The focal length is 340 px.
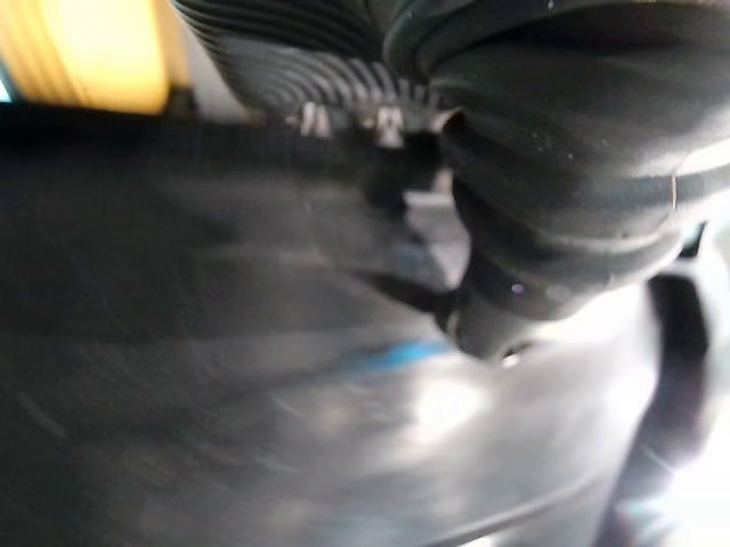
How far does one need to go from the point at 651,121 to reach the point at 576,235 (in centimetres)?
2.5

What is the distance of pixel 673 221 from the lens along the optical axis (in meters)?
0.071

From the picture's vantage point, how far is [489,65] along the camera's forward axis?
3.09 inches

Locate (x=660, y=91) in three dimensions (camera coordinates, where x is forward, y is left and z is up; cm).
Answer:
(5.3, -4.4, 3.0)

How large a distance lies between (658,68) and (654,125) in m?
0.010

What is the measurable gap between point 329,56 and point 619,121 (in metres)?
0.201

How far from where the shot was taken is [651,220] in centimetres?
7.1

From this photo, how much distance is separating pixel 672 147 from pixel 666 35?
1.9 centimetres

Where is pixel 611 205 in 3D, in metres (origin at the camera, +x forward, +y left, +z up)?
(0.073, -0.050, 0.017)

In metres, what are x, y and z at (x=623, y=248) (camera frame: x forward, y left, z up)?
(0.077, -0.055, 0.008)

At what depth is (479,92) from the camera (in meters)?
0.073

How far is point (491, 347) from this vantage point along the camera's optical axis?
0.378ft

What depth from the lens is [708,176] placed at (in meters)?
0.066

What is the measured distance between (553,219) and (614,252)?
0.057 feet

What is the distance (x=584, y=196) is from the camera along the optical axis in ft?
0.262

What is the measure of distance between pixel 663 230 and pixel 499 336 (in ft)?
0.165

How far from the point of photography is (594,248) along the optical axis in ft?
0.255

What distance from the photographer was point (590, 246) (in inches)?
3.06
